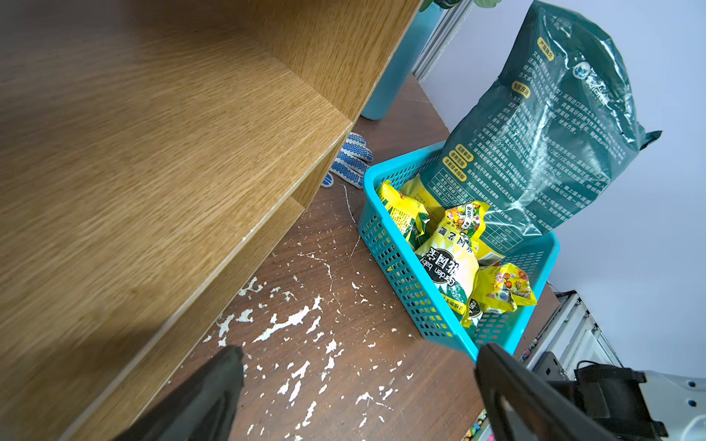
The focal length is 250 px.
Relative to the hand, does the bag @ (550, 135) fall on the left or right?
1. left
2. right
2.
In the hand cam, gripper up or down to aim squarely at the bag @ (550, 135)?
1. up
2. down
1.
How far does the TCP still need to travel forward to reach the level of the bag @ (550, 135)?
1. 14.6 centimetres
2. 25.7 centimetres
2.
